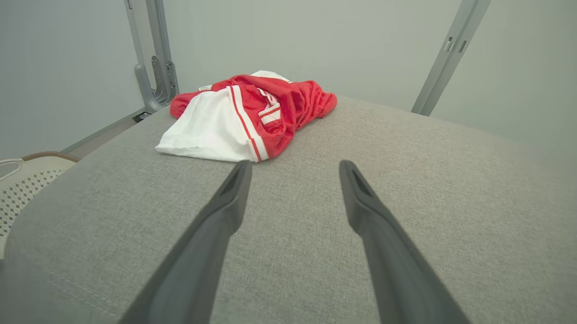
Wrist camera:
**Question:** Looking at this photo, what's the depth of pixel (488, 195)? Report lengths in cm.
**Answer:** 25.9 cm

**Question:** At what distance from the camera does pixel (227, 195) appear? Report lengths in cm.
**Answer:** 8.5 cm

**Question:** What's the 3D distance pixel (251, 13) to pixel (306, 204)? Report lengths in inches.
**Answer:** 26.4 in

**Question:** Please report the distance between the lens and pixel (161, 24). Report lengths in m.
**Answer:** 0.734 m

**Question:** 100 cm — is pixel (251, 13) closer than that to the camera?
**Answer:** yes

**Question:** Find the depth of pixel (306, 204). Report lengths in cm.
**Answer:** 22.3 cm

